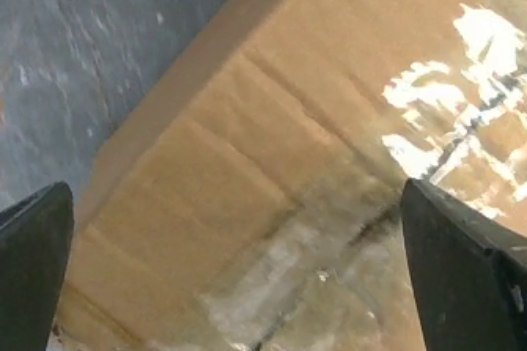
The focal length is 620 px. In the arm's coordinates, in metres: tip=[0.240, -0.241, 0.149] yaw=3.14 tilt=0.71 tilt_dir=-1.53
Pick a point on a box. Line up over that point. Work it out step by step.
Box: at (497, 30)
Spot straight below the gripper: (237, 191)
Offset right in the image: about 0.061 m
Offset up in the image: about 0.039 m
Image right, in the arm's axes = (cos(yaw), sin(yaw)) = (cos(3.14), sin(3.14)) = (-1.000, 0.002)
Image up, in the arm's axes = (-sin(yaw), cos(yaw)) = (-0.002, -1.000)
Move = offset right * image right + offset up * image up = 0.061 * (-1.000, 0.002) + 0.039 * (-0.002, -1.000) = (-0.061, -0.039) m
Goal = tip + move = (0.240, -0.241) + (-0.061, -0.039) = (0.179, -0.280) m
Length of the move = sqrt((-0.061)^2 + (-0.039)^2) = 0.072 m
Already lined up (within 0.02 m)? 0.072 >= 0.02, so no
